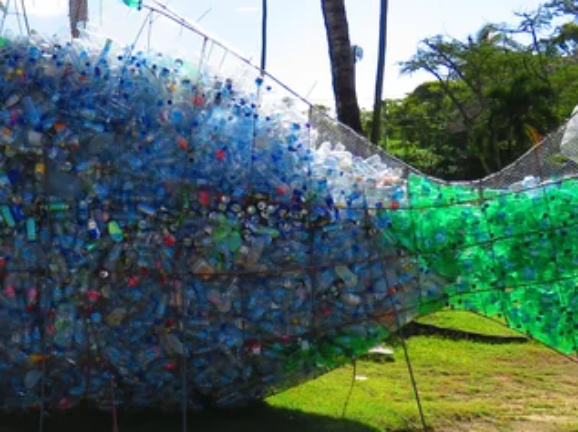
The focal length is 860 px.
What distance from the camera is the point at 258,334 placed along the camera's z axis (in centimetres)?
566

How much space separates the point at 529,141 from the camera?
24.8 metres

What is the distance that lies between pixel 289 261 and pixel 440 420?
2.04 metres

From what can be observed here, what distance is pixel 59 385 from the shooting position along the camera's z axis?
5.34 meters

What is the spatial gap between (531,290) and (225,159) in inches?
96.6

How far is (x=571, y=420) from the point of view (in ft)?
22.9

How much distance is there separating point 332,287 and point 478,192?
1.36 m

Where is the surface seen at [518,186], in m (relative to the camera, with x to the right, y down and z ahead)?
(1.63, -0.20, 6.48)

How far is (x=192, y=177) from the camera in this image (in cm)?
541

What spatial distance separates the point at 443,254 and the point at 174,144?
6.77 ft

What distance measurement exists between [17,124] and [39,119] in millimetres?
140

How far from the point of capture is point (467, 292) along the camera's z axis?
6.23 m

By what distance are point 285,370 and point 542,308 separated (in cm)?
194

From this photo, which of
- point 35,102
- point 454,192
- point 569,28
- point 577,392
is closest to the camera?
point 35,102

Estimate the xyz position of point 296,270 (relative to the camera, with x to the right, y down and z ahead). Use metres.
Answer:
(0.04, 0.36, 5.66)

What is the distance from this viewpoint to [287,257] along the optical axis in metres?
5.64

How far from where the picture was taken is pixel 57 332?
5.24 metres

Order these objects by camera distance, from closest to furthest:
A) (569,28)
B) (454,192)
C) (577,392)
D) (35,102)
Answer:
(35,102) → (454,192) → (577,392) → (569,28)

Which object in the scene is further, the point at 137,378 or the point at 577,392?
the point at 577,392

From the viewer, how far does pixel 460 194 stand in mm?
6302

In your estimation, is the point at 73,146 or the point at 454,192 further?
the point at 454,192

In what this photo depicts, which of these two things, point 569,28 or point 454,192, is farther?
point 569,28

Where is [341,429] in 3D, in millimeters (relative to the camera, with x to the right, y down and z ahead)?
(374, 1536, 6209)
